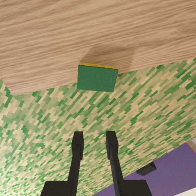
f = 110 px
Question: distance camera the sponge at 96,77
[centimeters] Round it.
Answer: approximately 32 cm

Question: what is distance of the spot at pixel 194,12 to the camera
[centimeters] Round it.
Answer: approximately 29 cm

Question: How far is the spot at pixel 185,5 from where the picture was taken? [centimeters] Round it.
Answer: approximately 28 cm

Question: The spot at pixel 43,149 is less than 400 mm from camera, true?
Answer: no

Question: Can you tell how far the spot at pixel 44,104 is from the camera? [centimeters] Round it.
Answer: approximately 40 cm

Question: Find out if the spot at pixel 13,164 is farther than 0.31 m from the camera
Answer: yes

